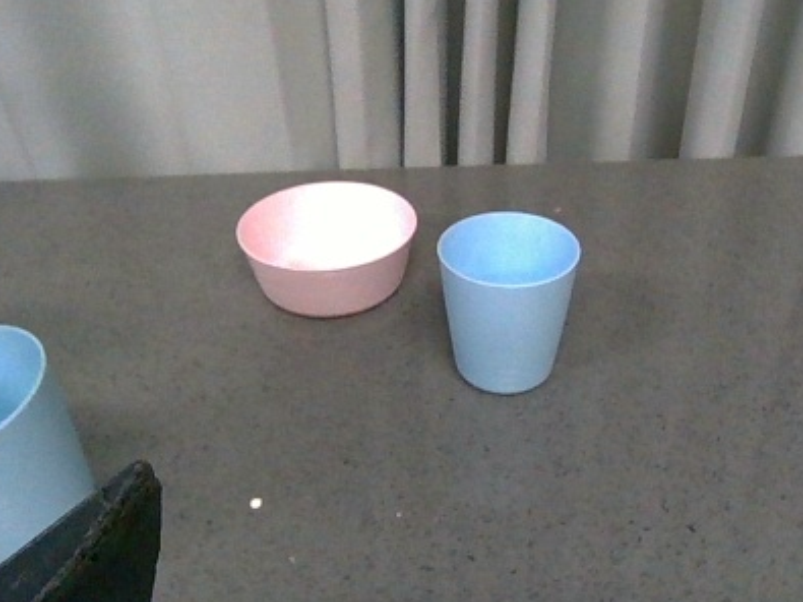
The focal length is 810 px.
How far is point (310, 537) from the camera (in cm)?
37.3
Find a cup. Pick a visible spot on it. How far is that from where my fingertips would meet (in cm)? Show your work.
Where the fingertips would meet: at (489, 480), depth ≈ 10.0 cm
Cup: at (509, 263), depth ≈ 46.9 cm
Ahead = object depth - fingertip depth = 46.9 - 10.0 = 36.9 cm
Right of the fingertips ≈ 4.0 cm
Down from the fingertips ≈ -4.3 cm
Distance = √(ahead² + right² + down²) = √(36.9² + 4.0² + (-4.3)²) = 37.4 cm
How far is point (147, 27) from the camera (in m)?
0.649
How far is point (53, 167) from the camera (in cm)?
71.2
